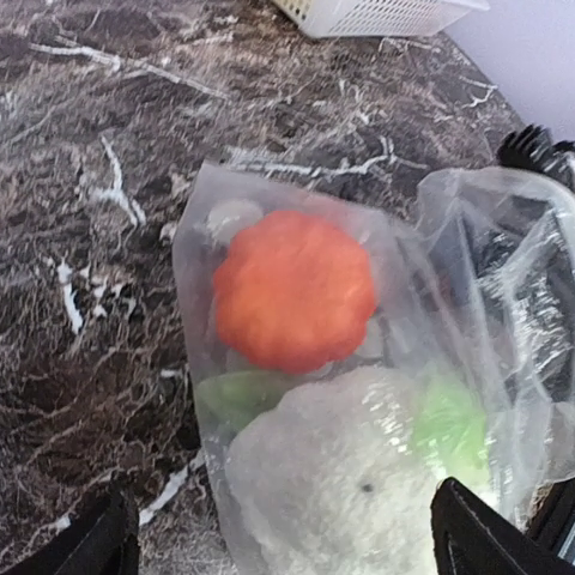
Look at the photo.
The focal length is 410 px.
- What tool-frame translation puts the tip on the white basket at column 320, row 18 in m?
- Right 0.038 m; up 0.191 m; forward 0.359 m.
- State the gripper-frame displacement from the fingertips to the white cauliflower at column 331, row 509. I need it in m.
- Right 0.015 m; down 0.028 m; forward 0.018 m.
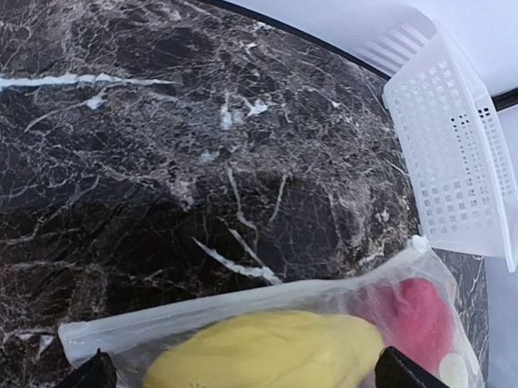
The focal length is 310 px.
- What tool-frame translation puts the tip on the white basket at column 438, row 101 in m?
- Right 0.189 m; up 0.081 m; forward 0.206 m.
